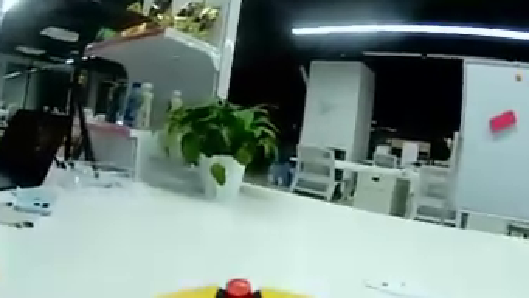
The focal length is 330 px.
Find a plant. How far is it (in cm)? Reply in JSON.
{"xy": [216, 129], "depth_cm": 93.7}
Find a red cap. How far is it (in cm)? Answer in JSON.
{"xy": [236, 292], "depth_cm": 10.2}
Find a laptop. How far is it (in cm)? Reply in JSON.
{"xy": [33, 137], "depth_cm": 81.2}
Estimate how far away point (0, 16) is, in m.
1.663
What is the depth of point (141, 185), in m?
1.003
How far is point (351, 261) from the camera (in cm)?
55.6
